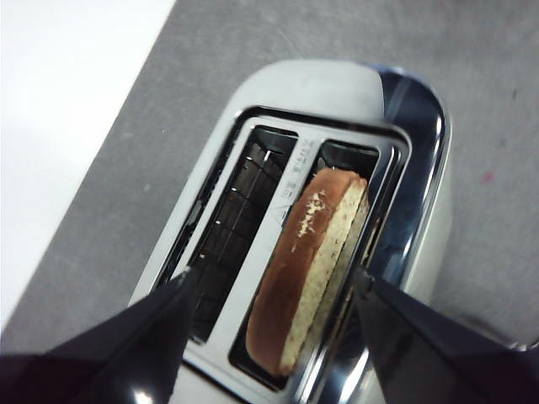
* **longest side of the bread located at 317,227:** 9.8 centimetres
* **the bread located at 317,227 distance from the toaster located at 301,117:** 11.1 centimetres
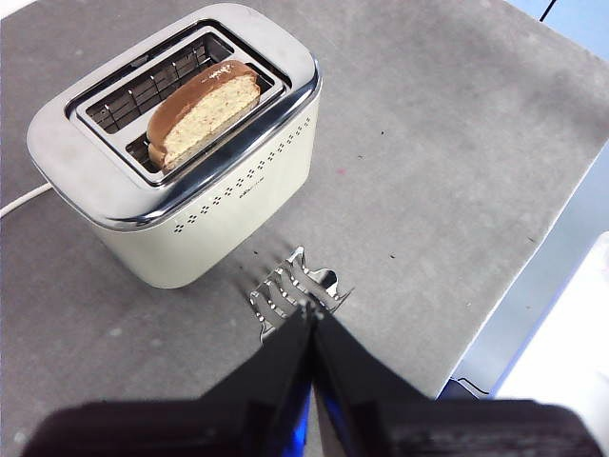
* **the bread located at 223,92 distance from the toaster located at 169,223:** 11.2 centimetres
